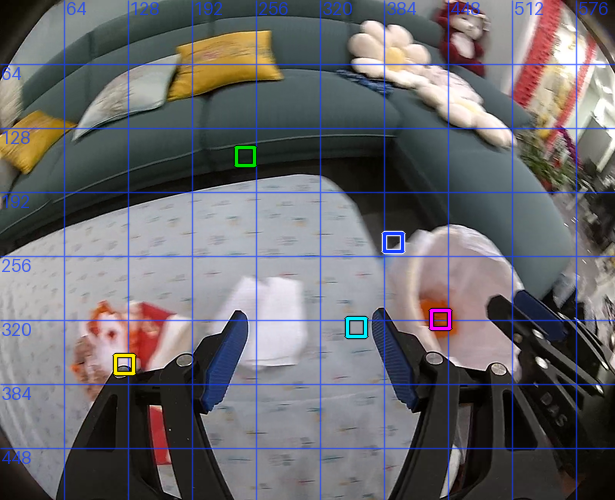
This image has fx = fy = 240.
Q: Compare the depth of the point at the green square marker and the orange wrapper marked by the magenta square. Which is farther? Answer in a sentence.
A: Given the point at the green square marker and the orange wrapper marked by the magenta square, the farther one from the lens is the point at the green square marker.
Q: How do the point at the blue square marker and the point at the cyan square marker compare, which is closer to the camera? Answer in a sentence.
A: Looking at the point at the blue square marker and the point at the cyan square marker, the camera sits closer to the point at the cyan square marker.
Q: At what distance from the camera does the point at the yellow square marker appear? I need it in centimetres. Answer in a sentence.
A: From where the picture was taken, the point at the yellow square marker is about 16.9 centimetres away.
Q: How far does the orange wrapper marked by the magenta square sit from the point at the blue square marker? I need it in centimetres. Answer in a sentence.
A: A straight line from the point at the blue square marker to the orange wrapper marked by the magenta square would be 52.8 centimetres long.
